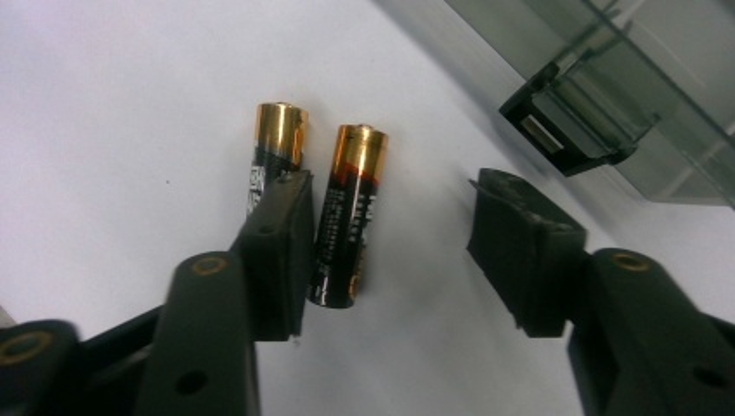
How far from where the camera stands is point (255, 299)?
0.237 feet

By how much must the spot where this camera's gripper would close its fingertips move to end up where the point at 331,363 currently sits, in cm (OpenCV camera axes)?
(-1.9, 4.1, 0.2)

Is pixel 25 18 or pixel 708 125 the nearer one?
pixel 708 125

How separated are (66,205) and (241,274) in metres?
0.09

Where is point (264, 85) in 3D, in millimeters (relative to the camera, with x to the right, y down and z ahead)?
(-30, -36, 112)

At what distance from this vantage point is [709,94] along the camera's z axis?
105 mm

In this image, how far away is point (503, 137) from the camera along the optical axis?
0.11 m

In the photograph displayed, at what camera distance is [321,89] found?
0.11 m

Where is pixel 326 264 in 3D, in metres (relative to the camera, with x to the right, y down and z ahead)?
(-0.011, 0.015, 0.102)

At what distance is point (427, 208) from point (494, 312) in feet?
0.12

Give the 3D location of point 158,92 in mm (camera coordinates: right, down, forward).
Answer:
(-63, -35, 114)

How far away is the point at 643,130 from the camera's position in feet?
0.24

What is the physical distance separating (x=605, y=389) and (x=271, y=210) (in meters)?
0.07

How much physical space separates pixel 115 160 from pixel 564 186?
13.5 cm

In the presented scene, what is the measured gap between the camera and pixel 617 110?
74mm

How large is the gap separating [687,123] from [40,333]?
0.12m

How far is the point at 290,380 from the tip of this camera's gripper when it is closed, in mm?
57

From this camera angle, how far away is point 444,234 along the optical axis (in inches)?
4.34

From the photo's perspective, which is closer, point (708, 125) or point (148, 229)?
point (708, 125)

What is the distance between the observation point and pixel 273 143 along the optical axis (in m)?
0.10

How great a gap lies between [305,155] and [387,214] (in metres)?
0.03

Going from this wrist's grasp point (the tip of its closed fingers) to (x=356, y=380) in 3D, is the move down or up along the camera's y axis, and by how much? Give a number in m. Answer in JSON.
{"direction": "down", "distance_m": 0.046}

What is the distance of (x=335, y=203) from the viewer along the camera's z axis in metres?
0.10

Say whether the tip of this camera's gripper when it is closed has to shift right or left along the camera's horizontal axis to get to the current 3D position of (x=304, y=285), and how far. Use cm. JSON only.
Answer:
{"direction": "left", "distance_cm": 2.3}
